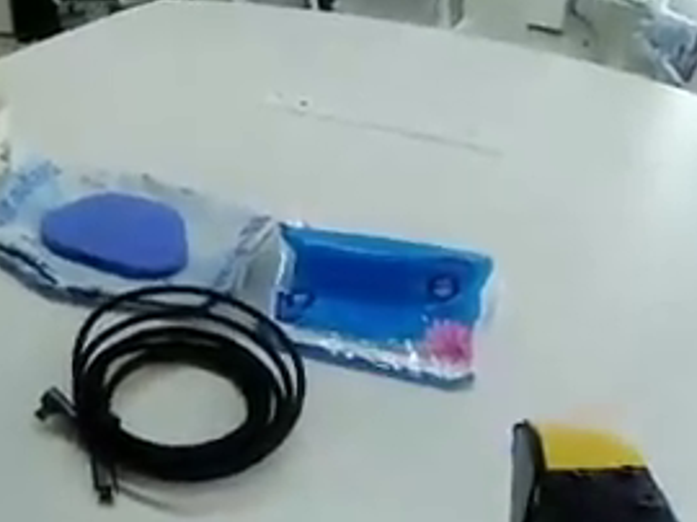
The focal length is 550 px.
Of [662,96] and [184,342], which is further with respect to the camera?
[662,96]

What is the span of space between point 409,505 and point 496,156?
0.416 m

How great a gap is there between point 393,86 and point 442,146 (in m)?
0.186

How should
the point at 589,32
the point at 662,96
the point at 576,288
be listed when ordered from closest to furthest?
the point at 576,288 → the point at 662,96 → the point at 589,32

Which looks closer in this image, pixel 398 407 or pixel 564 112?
pixel 398 407

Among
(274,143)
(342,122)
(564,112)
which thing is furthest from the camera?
(564,112)

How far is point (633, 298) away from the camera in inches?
15.32

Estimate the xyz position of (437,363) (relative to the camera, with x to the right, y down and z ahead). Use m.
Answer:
(0.053, 0.058, 0.309)

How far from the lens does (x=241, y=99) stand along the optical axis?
2.016 feet

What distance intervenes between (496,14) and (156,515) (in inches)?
126.35

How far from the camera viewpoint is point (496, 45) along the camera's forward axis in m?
1.015

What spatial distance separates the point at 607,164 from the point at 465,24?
239.6cm

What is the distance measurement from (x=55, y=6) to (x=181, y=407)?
3.463 m

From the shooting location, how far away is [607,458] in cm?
9.3

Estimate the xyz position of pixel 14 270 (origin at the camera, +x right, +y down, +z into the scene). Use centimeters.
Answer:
(-22.2, 1.0, 31.7)

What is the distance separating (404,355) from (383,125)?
351 mm

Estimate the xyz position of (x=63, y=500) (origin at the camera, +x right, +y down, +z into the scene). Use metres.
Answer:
(-0.119, 0.112, 0.203)

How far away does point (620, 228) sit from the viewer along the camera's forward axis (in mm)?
474

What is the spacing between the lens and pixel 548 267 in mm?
410

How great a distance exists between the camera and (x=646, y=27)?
2.457 m

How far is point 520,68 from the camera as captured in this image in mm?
886

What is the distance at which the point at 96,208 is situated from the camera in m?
0.366

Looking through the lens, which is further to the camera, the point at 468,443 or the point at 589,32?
the point at 589,32
